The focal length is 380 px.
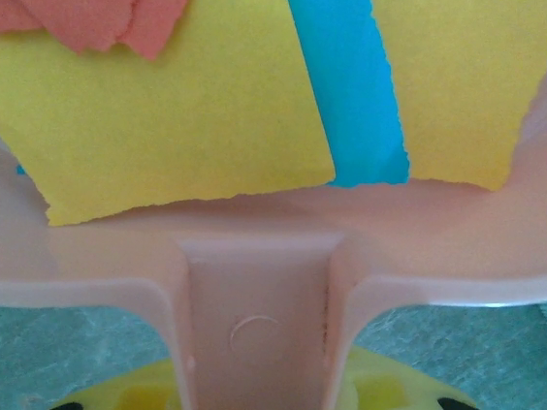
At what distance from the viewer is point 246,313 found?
0.197 ft

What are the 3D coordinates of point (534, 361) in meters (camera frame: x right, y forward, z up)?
(0.295, 0.438, -0.176)

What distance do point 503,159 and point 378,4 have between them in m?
0.034

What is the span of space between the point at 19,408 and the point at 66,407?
1.193 ft

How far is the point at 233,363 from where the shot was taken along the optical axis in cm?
6.3

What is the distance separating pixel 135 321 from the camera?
35.3 centimetres

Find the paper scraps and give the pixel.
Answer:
(191, 108)

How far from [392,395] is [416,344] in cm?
38.2

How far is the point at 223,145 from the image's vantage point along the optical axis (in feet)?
0.217

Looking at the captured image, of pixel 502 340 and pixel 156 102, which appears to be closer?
pixel 156 102

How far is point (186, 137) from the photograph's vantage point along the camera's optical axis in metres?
0.065

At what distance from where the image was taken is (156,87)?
0.062 m

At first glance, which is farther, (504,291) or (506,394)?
(506,394)

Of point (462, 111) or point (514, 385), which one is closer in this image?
point (462, 111)

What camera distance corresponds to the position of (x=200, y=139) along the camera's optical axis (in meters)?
0.065

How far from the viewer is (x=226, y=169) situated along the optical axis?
6.8 centimetres

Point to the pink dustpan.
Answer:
[259, 223]

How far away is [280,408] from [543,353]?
50.0cm

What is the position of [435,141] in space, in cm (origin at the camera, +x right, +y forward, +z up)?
(2.8, 6.8, 1.1)
